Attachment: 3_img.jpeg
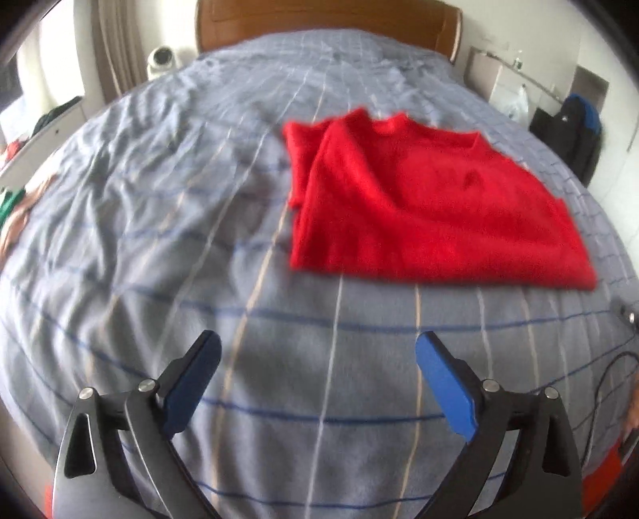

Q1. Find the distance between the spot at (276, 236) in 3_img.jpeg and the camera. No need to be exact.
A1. 166 mm.

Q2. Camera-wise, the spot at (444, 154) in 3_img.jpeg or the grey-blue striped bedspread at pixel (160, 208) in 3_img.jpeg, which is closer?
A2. The grey-blue striped bedspread at pixel (160, 208) in 3_img.jpeg.

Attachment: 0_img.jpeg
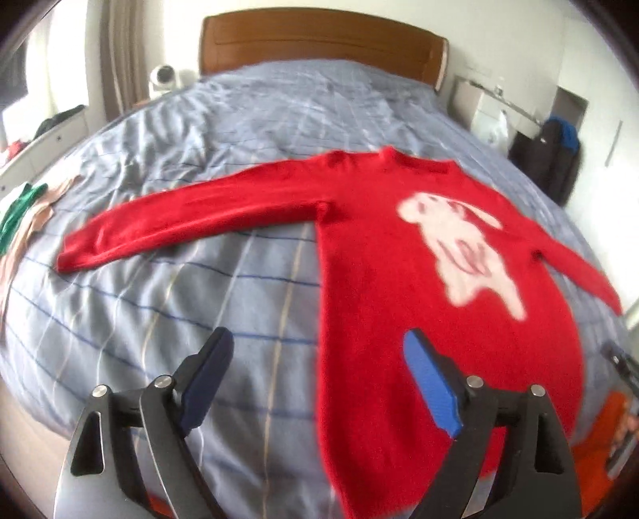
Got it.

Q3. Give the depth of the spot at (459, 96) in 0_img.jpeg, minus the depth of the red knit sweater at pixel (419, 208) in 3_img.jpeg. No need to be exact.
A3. 1129 mm.

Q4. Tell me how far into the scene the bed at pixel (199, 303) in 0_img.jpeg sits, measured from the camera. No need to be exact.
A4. 172 mm.

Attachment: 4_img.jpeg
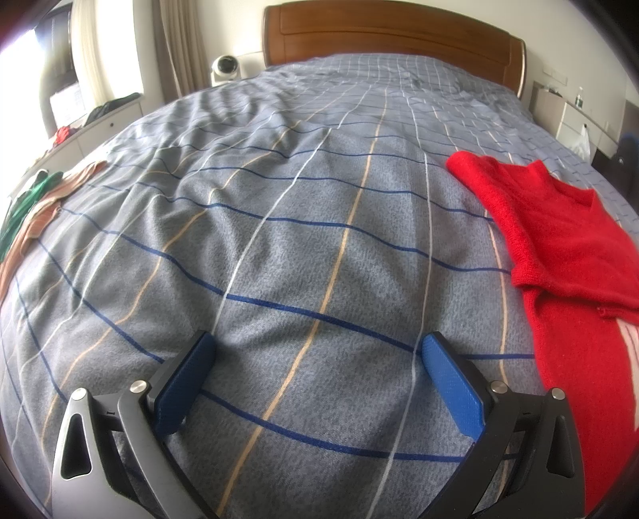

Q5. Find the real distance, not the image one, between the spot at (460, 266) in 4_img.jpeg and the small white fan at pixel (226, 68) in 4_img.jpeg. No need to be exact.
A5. 2082 mm.

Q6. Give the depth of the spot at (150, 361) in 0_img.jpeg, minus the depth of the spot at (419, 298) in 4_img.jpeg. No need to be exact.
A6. 40 mm.

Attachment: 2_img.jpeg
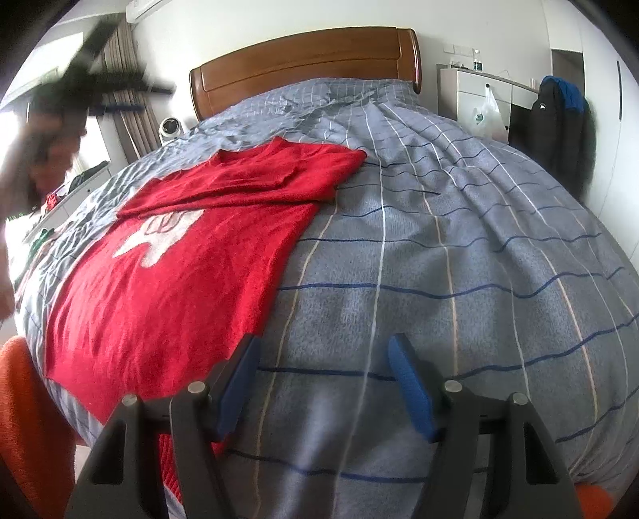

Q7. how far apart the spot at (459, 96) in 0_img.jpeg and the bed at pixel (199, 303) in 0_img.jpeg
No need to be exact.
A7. 2090 mm.

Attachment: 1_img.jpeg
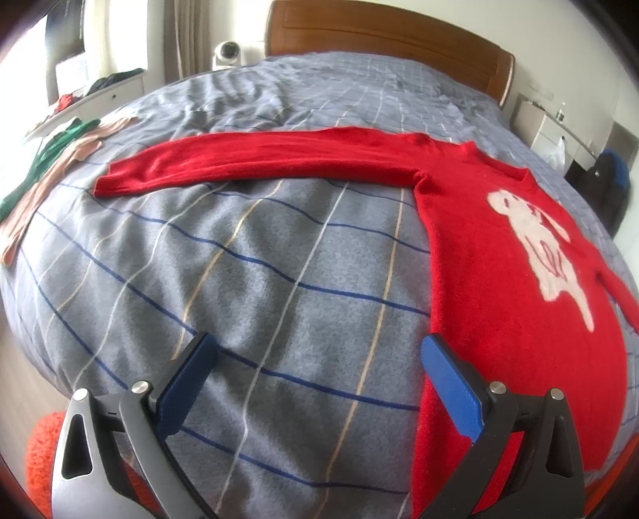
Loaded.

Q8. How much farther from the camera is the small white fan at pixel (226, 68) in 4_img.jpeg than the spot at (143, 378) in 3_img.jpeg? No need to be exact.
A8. 1237 mm.

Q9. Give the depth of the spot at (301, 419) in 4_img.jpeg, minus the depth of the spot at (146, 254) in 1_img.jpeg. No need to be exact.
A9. -64 mm.

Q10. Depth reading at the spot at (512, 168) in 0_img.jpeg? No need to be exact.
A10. 495 mm.

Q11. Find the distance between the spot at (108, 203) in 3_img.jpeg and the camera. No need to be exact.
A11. 183 mm.

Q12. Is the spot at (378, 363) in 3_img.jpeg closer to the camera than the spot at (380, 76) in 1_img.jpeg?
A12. Yes.

